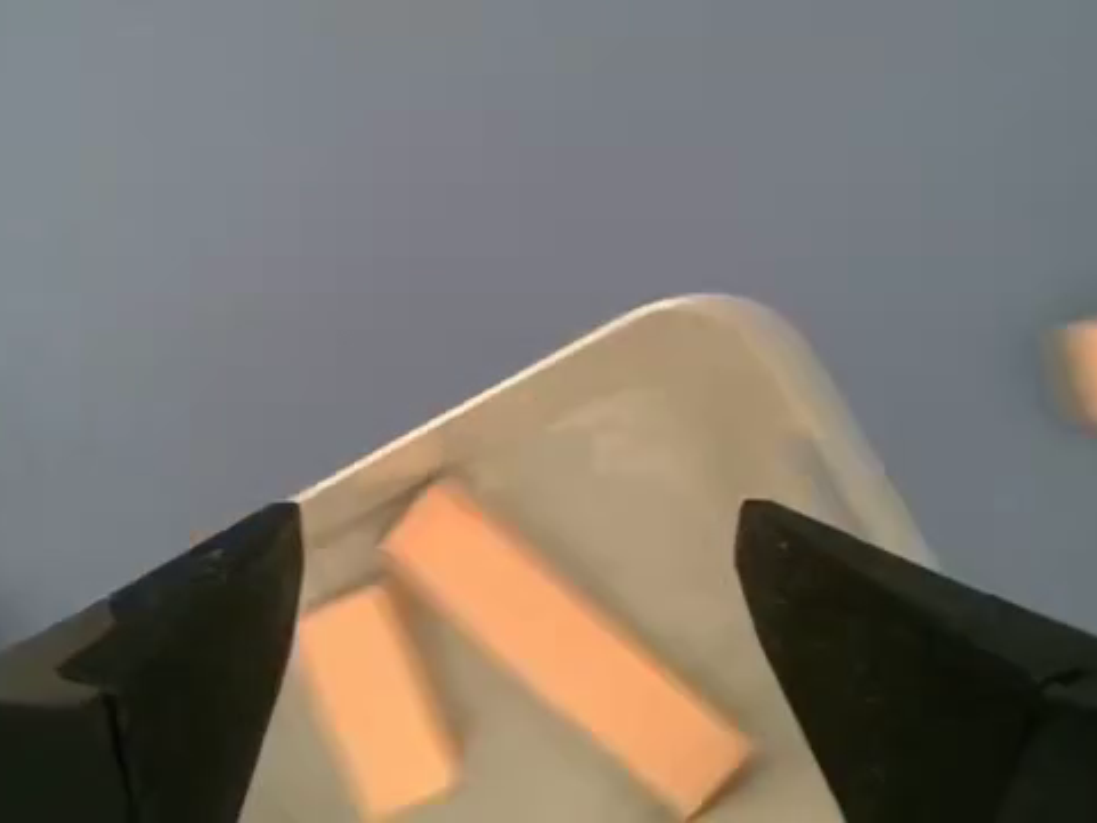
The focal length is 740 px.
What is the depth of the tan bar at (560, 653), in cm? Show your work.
True span: about 2.9 cm
Edges: (531, 687), (597, 611)
Apparent span = sqrt((597 - 531)^2 + (687 - 611)^2) = 101 px
Depth = focal length * true span / apparent span = 740 * 2.9 / 101 = 21.2 cm
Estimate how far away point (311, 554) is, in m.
0.238
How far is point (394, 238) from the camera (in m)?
0.245
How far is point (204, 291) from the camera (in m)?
0.249
